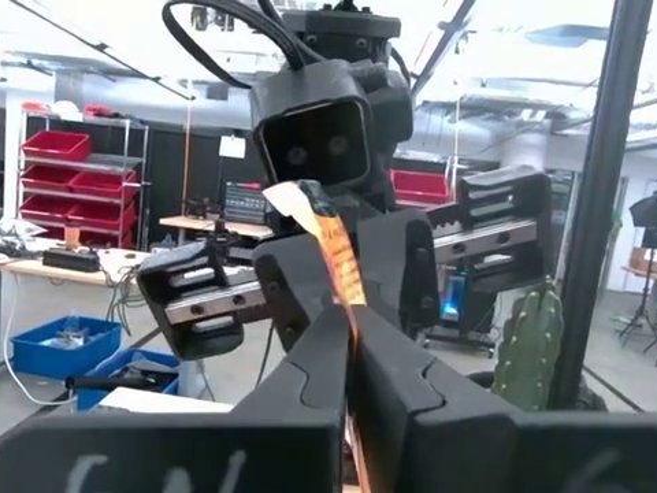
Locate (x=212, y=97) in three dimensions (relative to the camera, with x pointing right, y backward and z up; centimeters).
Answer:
(-133.6, -504.8, 170.9)

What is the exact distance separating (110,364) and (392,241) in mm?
2669

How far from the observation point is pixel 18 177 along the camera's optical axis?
14.856ft

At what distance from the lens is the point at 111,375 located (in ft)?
7.588

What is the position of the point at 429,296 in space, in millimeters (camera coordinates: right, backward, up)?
(43, -191, -21)

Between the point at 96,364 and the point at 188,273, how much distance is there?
284.1 cm

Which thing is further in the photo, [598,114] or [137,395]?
[137,395]

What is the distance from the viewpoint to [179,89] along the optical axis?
5.040 metres

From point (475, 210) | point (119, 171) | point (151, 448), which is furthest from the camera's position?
point (119, 171)

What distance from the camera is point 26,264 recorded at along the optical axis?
6.586ft

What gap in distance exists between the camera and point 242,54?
464.9 centimetres

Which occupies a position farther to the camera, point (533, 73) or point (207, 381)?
point (533, 73)

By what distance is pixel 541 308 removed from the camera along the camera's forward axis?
53.7 centimetres

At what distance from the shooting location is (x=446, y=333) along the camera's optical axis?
4.177 meters

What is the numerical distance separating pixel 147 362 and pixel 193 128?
3.183 meters

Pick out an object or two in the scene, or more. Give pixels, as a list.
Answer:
- orange sachet [342, 275]

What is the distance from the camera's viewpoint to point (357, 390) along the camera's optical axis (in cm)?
9.0

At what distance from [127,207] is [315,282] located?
4.871 meters
